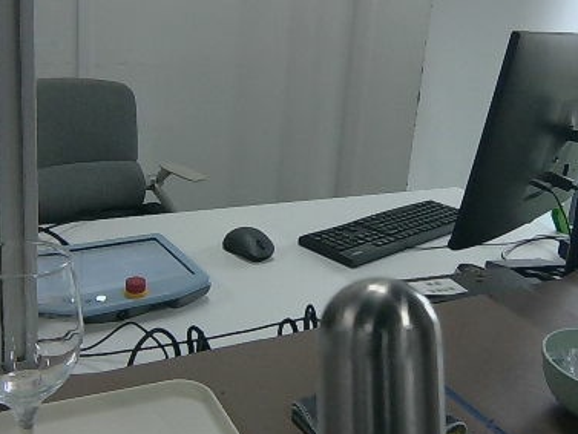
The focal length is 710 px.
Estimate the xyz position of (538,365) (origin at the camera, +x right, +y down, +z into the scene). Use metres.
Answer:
(0.282, 0.168, 0.796)

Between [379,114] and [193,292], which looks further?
[379,114]

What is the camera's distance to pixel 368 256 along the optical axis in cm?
131.7

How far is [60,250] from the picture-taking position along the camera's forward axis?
50.3 cm

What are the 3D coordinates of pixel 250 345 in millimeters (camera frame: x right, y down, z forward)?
(-41, 140, 788)

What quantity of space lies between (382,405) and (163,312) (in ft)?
3.197

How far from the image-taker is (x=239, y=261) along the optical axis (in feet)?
4.165

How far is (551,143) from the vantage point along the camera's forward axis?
44.09 inches

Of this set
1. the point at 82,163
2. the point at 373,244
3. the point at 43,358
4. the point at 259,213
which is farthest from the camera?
the point at 82,163

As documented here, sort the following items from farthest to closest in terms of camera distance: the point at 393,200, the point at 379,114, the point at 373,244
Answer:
the point at 379,114, the point at 393,200, the point at 373,244

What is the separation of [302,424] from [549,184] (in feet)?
2.405

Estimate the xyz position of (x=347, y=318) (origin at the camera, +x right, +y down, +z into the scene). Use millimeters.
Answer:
(10, 16, 116)

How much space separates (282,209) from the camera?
156.1cm

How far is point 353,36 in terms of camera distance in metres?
2.598

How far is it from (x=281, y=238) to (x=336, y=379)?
4.206 ft

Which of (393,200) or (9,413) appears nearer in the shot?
(9,413)

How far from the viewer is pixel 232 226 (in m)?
1.442

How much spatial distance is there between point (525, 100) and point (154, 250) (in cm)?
64.6

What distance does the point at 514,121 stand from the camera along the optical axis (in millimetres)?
974

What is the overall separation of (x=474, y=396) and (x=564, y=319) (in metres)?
0.258

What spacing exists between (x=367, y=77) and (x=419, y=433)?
252.2 cm

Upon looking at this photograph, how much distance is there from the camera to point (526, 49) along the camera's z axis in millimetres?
922
